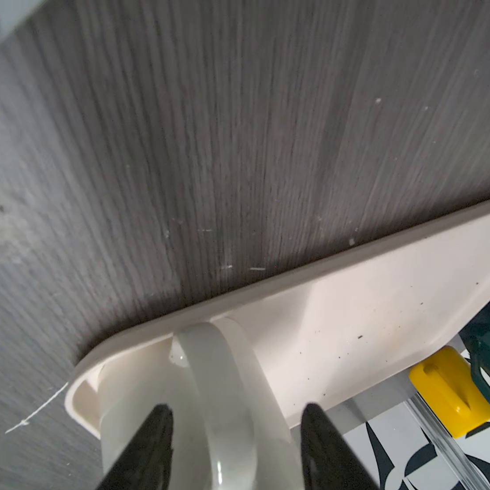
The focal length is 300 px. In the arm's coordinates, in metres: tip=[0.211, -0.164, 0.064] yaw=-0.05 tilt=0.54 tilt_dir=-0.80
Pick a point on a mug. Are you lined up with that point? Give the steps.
Mug: at (236, 472)
Spot straight below the gripper: (231, 423)
Gap right in the picture ≈ -0.004 m
Gap up in the picture ≈ -0.005 m
Picture right, in the arm's axes = (cos(yaw), sin(yaw)) = (cos(-0.05), sin(-0.05)) = (0.999, -0.050)
Picture up, in the arm's axes = (-sin(yaw), cos(yaw)) = (0.050, 0.999)
Move = gap right × picture right + gap up × picture up = -0.004 × (0.999, -0.050) + (-0.005) × (0.050, 0.999) = (-0.004, -0.005) m
Target = tip + move = (0.211, -0.164) + (-0.004, -0.005) = (0.207, -0.169) m
Length of the move = √((-0.004)² + (-0.005)²) = 0.006 m
Lined up (within 0.02 m)? 0.006 < 0.02, so yes
